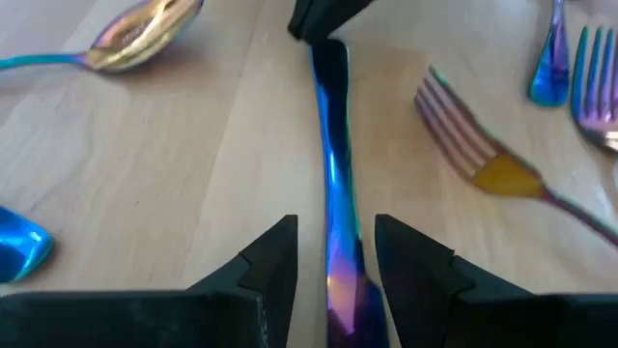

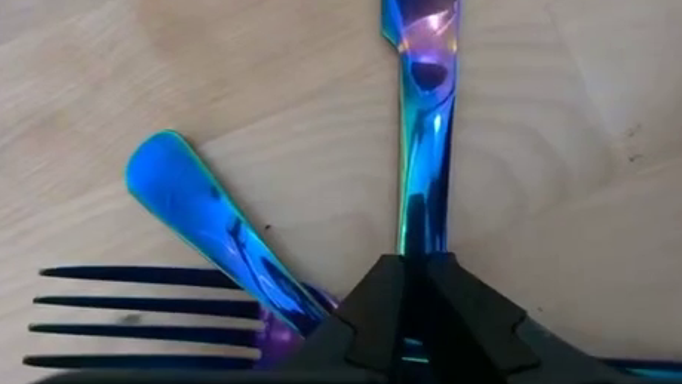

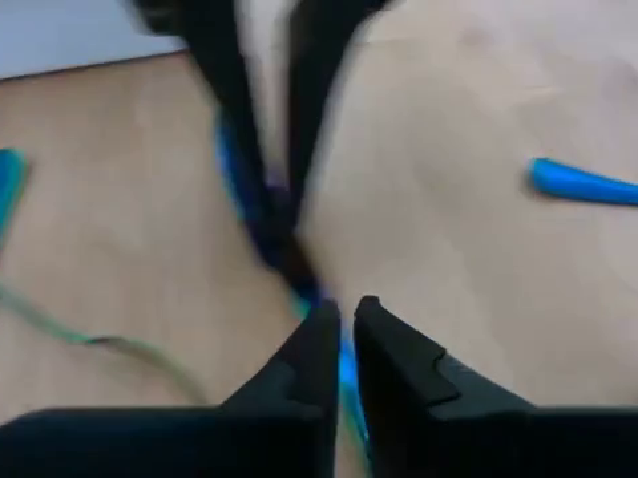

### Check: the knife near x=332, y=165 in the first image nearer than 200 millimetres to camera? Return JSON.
{"estimate": true}

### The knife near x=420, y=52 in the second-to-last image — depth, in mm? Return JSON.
{"estimate_mm": 108}

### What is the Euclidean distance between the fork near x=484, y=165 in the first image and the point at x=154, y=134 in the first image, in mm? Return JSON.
{"estimate_mm": 136}

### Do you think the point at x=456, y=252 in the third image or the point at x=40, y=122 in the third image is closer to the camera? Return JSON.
{"estimate": "point at x=456, y=252 in the third image"}

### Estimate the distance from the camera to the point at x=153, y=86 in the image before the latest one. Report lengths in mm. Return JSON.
{"estimate_mm": 129}

